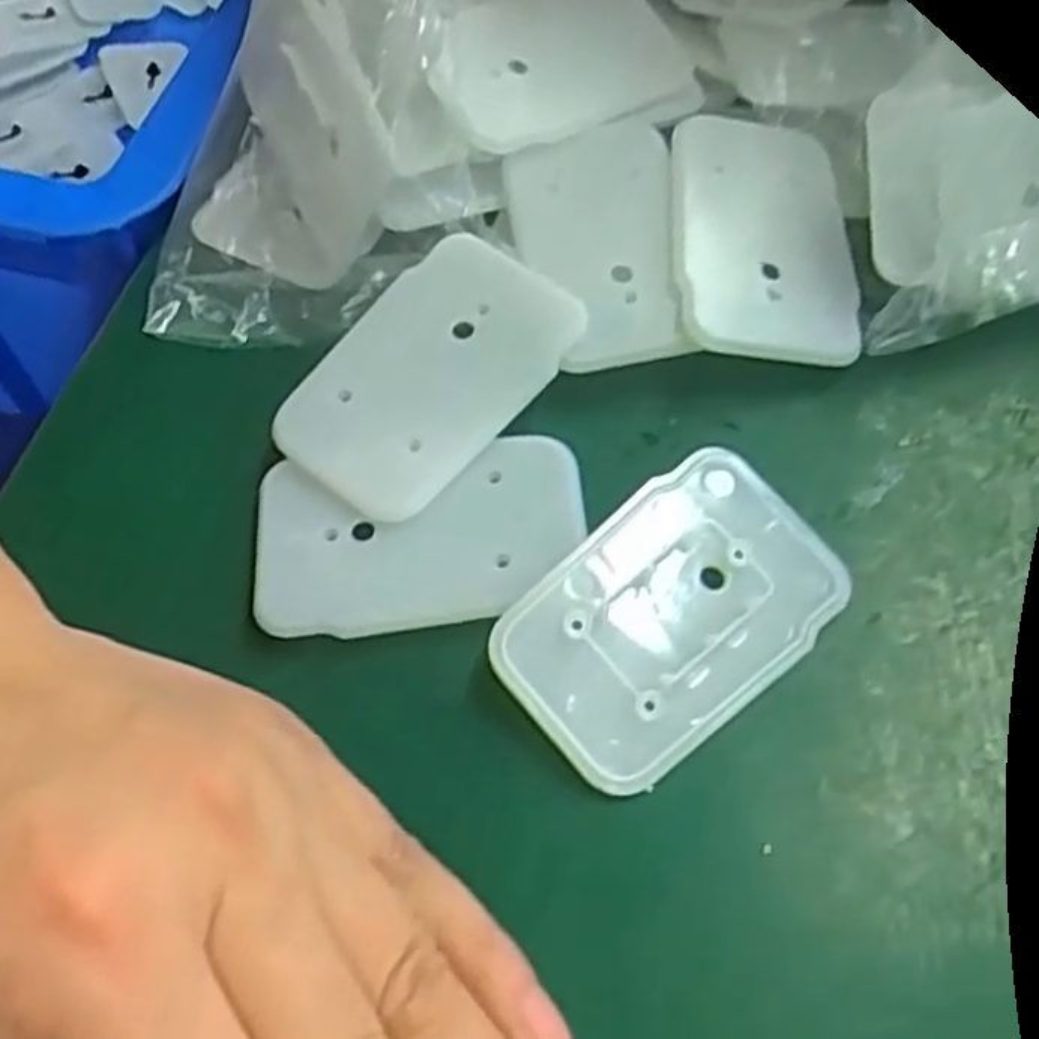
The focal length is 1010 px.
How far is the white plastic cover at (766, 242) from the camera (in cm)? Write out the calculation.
Edges: (766, 124), (766, 359)
Physical size ≈ 5.4 cm
Apparent size = 359 − 124 = 235 px
Distance = focal length × physical size ÷ apparent size = 1010 × 5.4 ÷ 235 = 23.2 cm
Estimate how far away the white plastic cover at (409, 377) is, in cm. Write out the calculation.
Edges: (531, 270), (329, 489)
Physical size ≈ 6.5 cm
Apparent size = √((531 − 329)² + (489 − 270)²) = 298 px
Distance = focal length × physical size ÷ apparent size = 1010 × 6.5 ÷ 298 = 22.0 cm
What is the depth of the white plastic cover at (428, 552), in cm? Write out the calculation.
Edges: (256, 558), (586, 520)
Physical size ≈ 7.0 cm
Apparent size = √((586 − 256)² + (558 − 520)²) = 332 px
Distance = focal length × physical size ÷ apparent size = 1010 × 7.0 ÷ 332 = 21.3 cm
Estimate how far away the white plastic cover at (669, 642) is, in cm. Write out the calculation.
Edges: (545, 734), (792, 509)
Physical size ≈ 6.5 cm
Apparent size = √((792 − 545)² + (734 − 509)²) = 334 px
Distance = focal length × physical size ÷ apparent size = 1010 × 6.5 ÷ 334 = 19.7 cm
